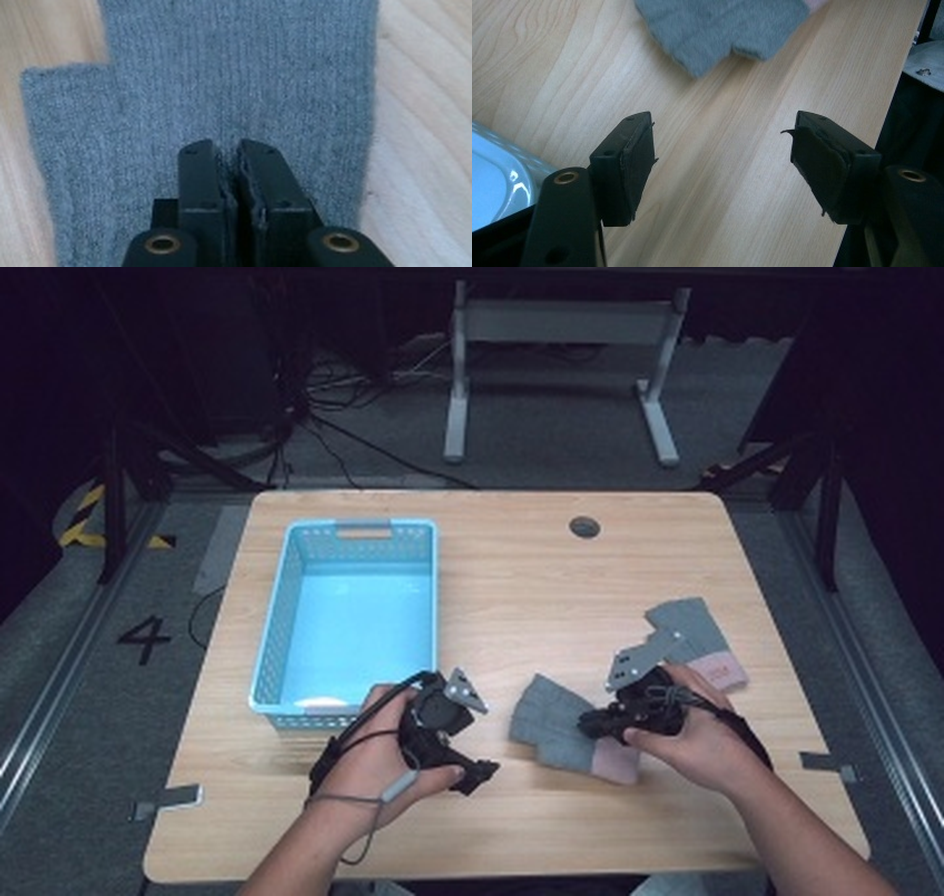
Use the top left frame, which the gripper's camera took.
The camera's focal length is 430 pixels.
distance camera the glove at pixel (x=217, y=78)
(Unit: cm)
12.3

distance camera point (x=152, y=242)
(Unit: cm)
6.7

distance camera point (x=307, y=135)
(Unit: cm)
12.4

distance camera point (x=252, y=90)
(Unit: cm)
12.3

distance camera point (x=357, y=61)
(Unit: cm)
12.5

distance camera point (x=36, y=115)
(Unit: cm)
11.6

